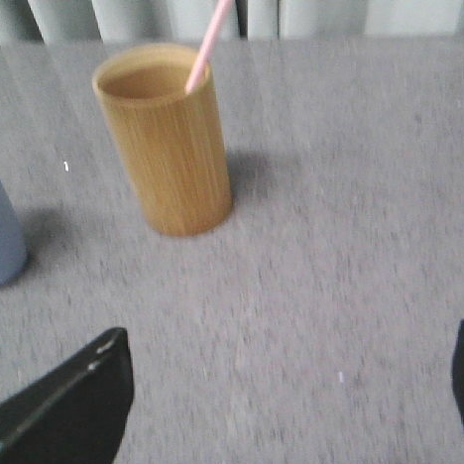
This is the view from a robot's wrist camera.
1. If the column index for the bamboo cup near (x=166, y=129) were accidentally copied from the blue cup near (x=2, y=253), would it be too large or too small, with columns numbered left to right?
Too small
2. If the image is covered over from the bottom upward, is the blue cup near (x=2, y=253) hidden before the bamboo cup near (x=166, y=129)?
Yes
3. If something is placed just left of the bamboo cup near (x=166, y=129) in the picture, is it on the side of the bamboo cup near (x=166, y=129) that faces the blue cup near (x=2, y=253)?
Yes
